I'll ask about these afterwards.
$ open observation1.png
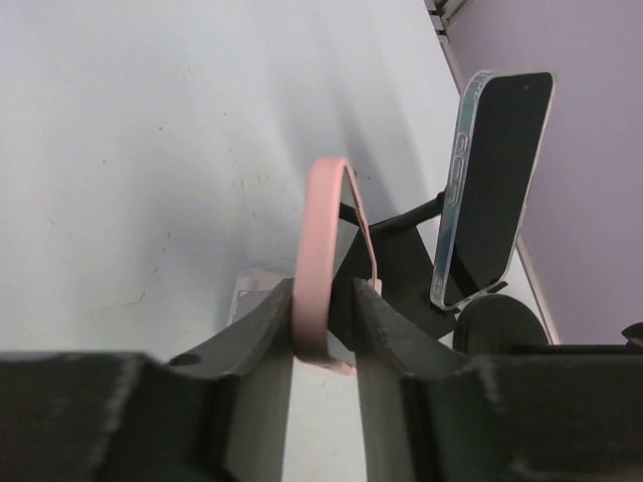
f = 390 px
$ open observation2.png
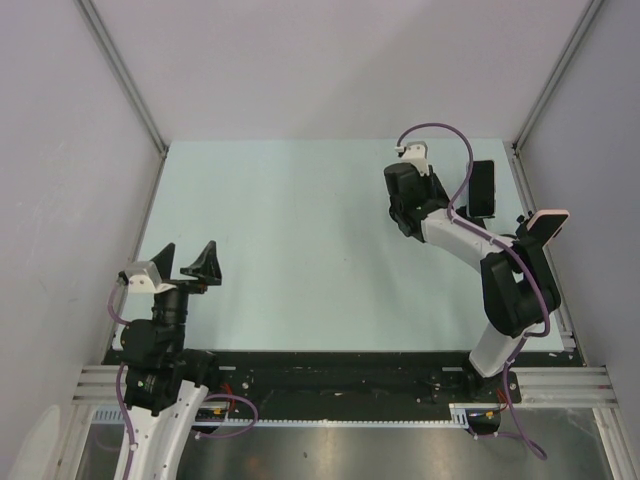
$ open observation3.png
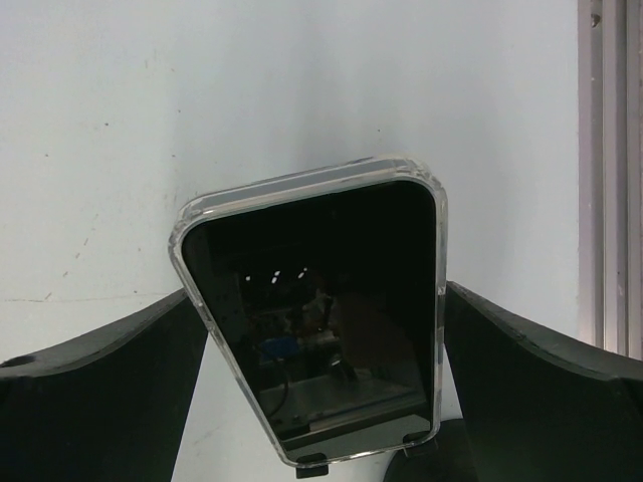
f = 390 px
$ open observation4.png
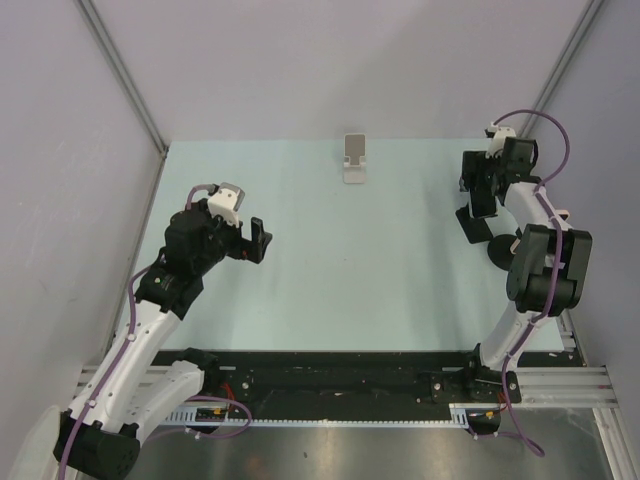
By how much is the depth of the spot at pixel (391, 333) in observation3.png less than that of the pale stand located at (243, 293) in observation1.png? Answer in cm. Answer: 15.4 cm
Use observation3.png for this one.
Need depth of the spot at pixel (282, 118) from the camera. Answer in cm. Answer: 27.4 cm
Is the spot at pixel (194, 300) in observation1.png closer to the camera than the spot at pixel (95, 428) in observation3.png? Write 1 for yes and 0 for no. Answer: 0
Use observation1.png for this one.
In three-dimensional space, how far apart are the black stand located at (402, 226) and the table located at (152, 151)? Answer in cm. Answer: 20.0 cm
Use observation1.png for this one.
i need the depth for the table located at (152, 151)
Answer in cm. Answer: 28.8 cm
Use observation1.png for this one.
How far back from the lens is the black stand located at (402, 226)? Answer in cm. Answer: 31.9 cm
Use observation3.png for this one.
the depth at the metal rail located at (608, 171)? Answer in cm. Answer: 30.0 cm
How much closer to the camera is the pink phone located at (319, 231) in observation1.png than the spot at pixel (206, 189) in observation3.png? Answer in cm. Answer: 14.3 cm
